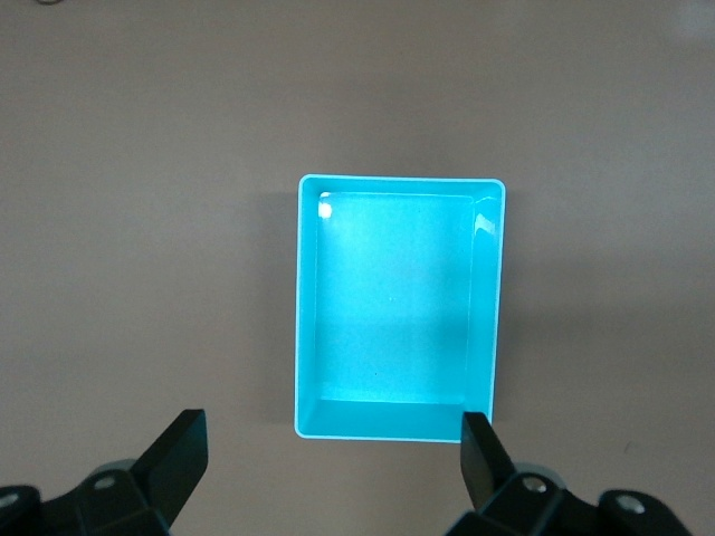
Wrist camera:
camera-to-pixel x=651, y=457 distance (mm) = 635
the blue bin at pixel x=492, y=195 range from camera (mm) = 537
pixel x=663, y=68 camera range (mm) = 589
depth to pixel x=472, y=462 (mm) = 135
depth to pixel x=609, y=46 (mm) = 587
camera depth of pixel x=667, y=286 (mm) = 614
